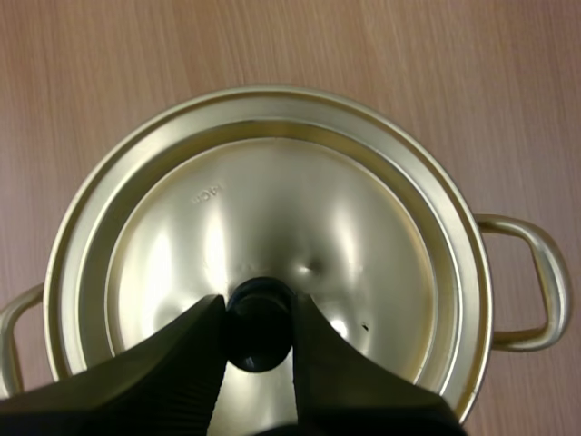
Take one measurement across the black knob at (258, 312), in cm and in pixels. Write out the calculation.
Actual size ≈ 3.3 cm
Endpoints: (257, 372), (259, 278)
Size in pixels = √((259 − 257)² + (372 − 278)²) = 94 px
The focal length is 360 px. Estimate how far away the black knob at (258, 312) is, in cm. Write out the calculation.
Distance = focal length × actual size / size in pixels = 360 × 3.3 / 94 = 12.6 cm
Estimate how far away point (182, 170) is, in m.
0.15
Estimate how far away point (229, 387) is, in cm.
14.4
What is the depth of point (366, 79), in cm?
21.7
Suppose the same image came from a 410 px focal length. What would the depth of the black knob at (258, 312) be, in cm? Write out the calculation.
Distance = focal length × actual size / size in pixels = 410 × 3.3 / 94 = 14.4 cm
